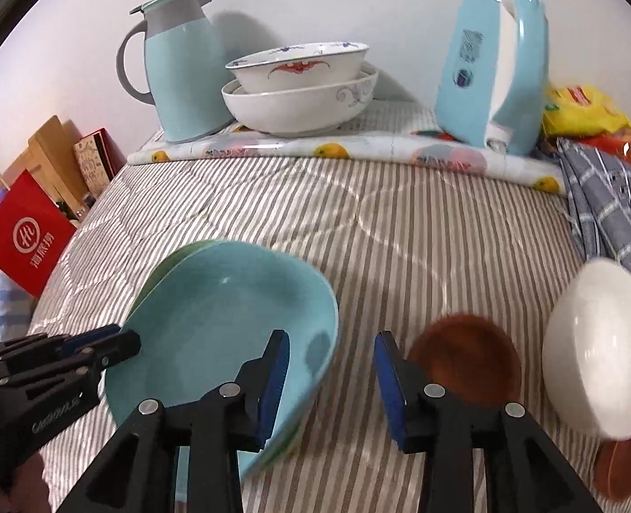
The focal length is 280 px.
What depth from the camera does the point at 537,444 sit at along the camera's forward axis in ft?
0.13

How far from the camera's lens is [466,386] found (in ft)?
0.42

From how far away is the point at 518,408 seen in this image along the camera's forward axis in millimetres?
55

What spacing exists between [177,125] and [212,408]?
403mm

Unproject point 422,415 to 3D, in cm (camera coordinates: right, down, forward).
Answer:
(3.0, 4.5, 6.4)

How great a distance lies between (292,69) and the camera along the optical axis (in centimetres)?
22.8

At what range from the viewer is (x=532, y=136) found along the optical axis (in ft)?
0.75

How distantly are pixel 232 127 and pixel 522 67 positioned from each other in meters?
0.37

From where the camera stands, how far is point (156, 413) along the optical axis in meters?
0.06

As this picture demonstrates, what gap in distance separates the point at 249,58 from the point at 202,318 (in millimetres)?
352

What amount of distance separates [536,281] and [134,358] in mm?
306

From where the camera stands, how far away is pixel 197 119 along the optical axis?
13.32 inches

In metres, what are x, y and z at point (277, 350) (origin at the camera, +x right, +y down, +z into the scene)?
(-0.014, 0.035, 0.098)

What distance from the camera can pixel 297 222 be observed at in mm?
236

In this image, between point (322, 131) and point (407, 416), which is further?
point (322, 131)

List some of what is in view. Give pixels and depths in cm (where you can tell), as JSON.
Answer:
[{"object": "white bowl", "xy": [603, 347]}, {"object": "brown bowl", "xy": [465, 359], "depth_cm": 13.6}]

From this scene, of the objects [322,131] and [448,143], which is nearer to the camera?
[448,143]

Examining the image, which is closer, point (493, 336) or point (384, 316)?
point (493, 336)
